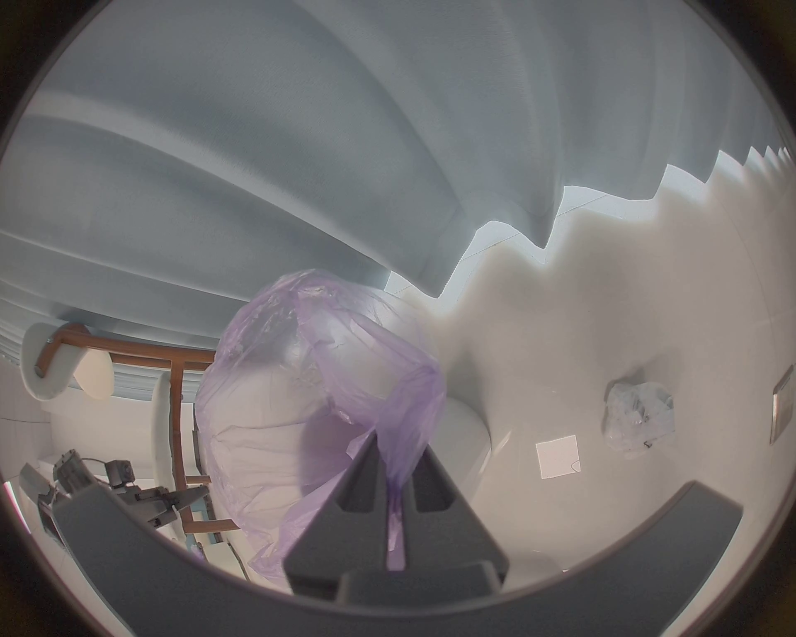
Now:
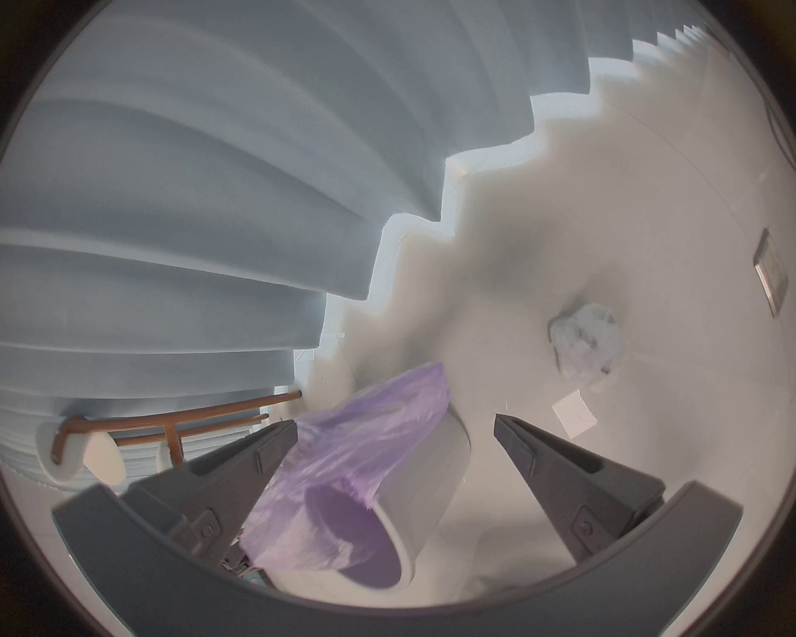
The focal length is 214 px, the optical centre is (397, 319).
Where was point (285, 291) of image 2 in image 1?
[353, 258]
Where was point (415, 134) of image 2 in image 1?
[557, 154]
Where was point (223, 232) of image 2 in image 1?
[334, 175]
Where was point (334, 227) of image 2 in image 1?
[439, 212]
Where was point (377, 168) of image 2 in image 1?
[520, 174]
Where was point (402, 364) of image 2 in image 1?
[451, 371]
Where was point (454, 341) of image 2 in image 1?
[514, 368]
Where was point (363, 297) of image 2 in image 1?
[437, 294]
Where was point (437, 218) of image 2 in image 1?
[542, 241]
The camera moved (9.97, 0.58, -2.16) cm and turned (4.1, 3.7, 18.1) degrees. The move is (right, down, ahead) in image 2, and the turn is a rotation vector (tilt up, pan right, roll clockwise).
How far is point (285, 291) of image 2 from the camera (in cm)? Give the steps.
Same point in image 1: (353, 258)
Lens distortion: too large to triangulate
Estimated depth ≈ 42.1 cm
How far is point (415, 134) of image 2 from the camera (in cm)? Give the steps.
Same point in image 1: (557, 154)
Lens distortion: too large to triangulate
Estimated depth ≈ 25.4 cm
